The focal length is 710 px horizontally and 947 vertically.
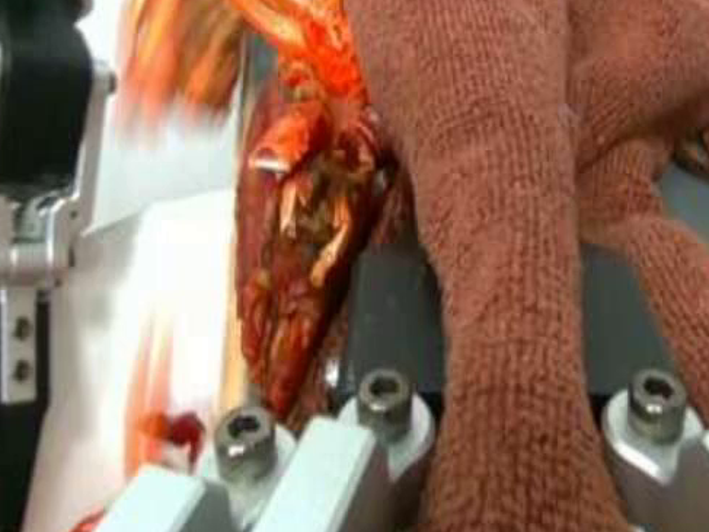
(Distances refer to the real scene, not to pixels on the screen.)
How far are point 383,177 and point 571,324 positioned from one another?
53mm

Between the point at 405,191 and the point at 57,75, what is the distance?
137 millimetres

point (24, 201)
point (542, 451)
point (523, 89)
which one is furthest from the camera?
point (24, 201)

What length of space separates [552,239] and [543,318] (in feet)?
0.036

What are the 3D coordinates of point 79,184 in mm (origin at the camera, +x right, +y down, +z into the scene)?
(-91, -21, 245)

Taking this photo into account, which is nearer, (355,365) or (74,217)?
(355,365)

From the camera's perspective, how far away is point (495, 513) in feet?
0.257

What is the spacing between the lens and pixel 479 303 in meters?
0.094

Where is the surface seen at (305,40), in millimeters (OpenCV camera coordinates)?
(-10, -38, 157)

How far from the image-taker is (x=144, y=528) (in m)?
0.076

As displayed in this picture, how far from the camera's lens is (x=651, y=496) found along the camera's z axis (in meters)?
0.084

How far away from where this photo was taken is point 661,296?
0.119 m

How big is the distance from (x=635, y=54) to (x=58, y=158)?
179 millimetres

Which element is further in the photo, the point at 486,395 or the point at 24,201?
the point at 24,201

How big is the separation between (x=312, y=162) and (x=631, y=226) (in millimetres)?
62

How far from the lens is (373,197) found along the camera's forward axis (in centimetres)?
13.4

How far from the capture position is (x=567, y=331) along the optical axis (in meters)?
0.090

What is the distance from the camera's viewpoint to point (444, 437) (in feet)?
0.289

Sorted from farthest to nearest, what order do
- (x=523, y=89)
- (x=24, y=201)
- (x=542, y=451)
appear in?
(x=24, y=201)
(x=523, y=89)
(x=542, y=451)

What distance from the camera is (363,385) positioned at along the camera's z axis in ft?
0.307

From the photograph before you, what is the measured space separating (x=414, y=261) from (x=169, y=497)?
0.053 metres

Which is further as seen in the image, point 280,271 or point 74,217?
point 74,217

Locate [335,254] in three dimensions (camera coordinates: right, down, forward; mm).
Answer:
(-3, -2, 131)
